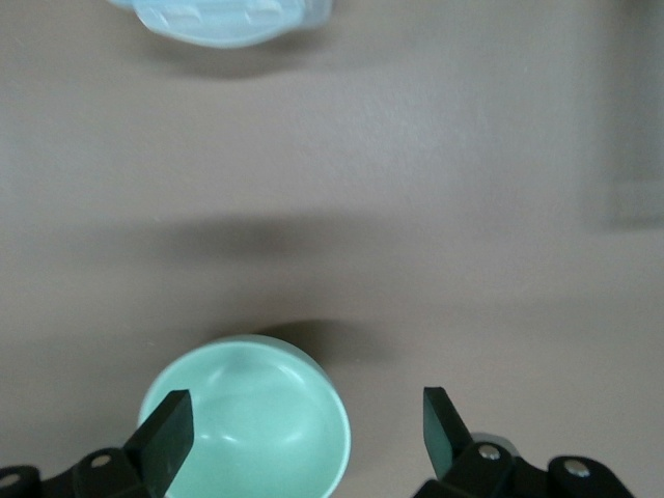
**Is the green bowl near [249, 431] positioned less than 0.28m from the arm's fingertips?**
Yes

